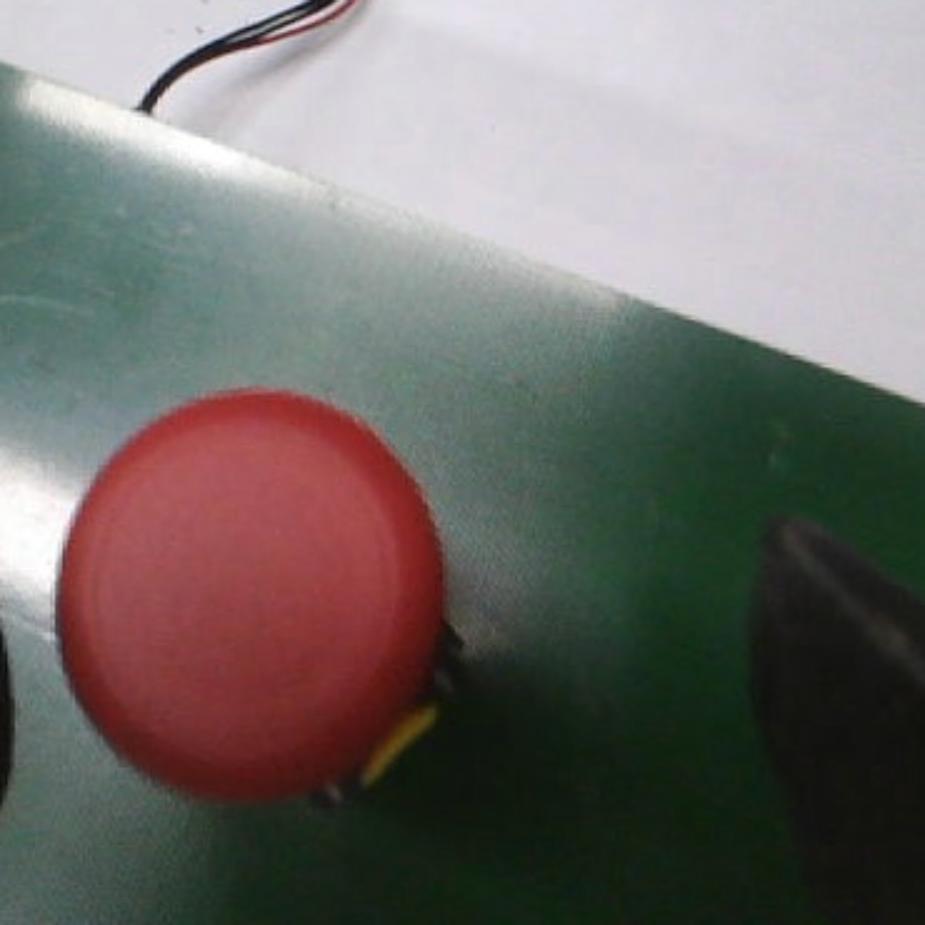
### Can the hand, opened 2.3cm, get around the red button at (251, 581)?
no

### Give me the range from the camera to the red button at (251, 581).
Maybe 4.2in.

